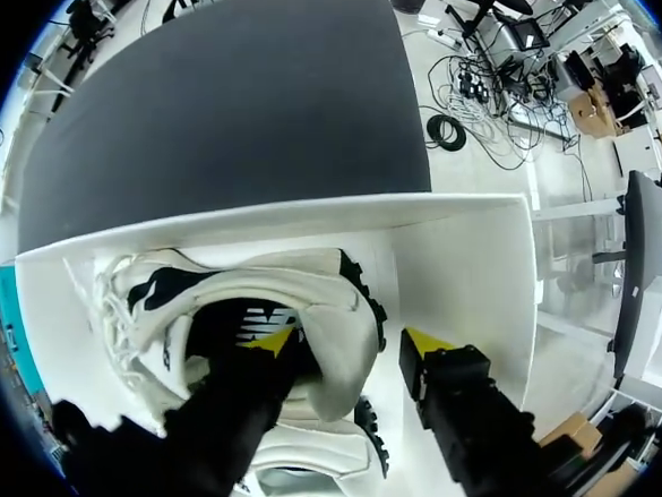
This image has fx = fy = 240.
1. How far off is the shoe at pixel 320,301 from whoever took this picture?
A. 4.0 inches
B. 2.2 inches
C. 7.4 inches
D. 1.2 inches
A.
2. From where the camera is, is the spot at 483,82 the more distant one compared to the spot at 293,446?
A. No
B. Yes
B.
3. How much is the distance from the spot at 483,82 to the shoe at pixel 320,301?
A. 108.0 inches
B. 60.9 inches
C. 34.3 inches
B.
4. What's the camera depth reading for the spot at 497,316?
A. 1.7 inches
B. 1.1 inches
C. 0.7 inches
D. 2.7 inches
D.
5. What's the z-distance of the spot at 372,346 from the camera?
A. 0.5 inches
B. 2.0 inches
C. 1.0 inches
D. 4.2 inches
D.
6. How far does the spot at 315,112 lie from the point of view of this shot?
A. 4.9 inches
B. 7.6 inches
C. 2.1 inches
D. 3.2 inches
B.
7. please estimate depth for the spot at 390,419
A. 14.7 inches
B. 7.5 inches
B.
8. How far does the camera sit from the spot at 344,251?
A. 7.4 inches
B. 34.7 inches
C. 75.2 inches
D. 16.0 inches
A.
